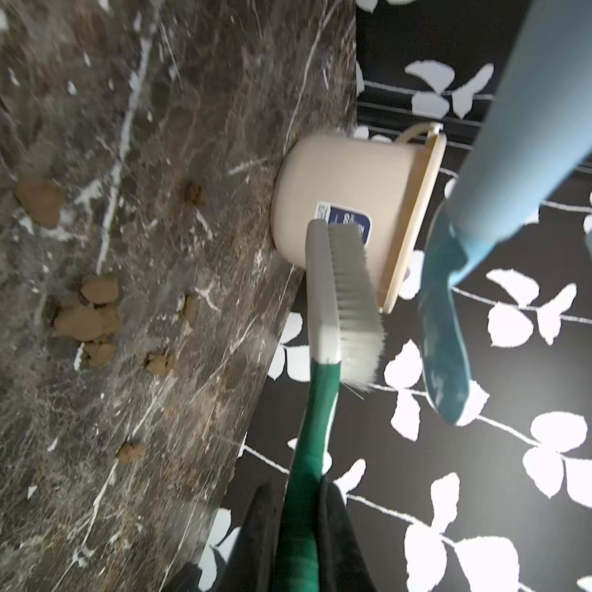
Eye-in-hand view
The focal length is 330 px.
1. If I want the fingers aimed exactly at the bucket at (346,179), how do I shift them without going forward? No need to be exact. Say it as you would aloud.
Six centimetres right and four centimetres up.
2. How far to go forward till I'm level with the bucket? No need to be exact. Say it as you would aloud.
Thirty-three centimetres.
